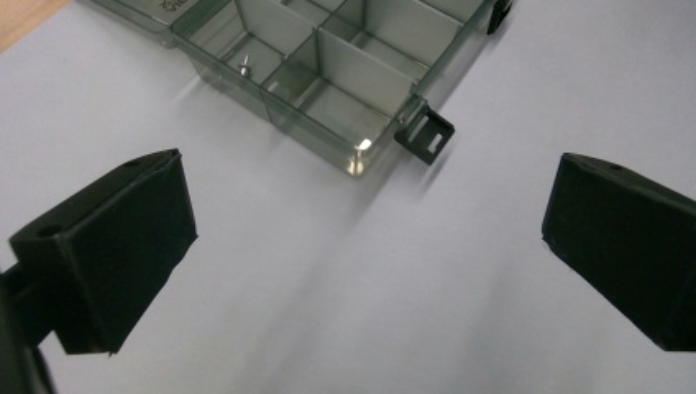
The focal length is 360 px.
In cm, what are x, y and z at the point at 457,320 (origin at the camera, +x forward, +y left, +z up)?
(18.0, -5.5, -6.3)

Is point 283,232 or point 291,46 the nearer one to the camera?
point 283,232

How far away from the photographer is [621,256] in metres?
0.07

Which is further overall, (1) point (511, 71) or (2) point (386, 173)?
(1) point (511, 71)

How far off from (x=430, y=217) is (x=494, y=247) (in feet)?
0.12

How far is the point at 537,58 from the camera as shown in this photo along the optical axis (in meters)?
0.24

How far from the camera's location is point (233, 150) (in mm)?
210

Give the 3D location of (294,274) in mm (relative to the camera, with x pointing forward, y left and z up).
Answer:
(186, 28, -40)

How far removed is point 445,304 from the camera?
0.598ft

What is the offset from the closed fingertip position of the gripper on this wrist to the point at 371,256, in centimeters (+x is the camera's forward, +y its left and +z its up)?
(8.2, -0.8, -3.6)

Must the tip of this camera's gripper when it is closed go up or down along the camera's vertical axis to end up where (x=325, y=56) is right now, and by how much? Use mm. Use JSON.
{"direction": "up", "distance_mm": 78}

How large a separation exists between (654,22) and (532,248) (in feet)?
0.68

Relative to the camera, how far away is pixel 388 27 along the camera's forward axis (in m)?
0.23

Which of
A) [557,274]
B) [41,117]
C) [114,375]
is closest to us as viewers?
[114,375]

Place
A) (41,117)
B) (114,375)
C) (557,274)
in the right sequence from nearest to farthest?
1. (114,375)
2. (557,274)
3. (41,117)

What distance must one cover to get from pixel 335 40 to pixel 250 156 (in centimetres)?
8.1

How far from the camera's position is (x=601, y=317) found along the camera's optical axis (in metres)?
0.18

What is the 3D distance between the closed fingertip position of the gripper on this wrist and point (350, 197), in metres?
0.09

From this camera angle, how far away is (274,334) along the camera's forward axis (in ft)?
0.57

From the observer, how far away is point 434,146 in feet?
0.63

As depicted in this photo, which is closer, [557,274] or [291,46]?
[557,274]

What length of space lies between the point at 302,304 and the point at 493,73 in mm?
189

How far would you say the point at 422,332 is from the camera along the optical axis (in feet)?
0.58

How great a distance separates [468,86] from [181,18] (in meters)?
0.18

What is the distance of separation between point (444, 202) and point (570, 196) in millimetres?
119

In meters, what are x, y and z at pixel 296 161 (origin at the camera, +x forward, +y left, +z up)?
(0.209, 0.030, 0.021)

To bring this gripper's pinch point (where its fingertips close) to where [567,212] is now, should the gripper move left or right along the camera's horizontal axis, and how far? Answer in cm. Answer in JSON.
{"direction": "right", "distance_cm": 4.8}
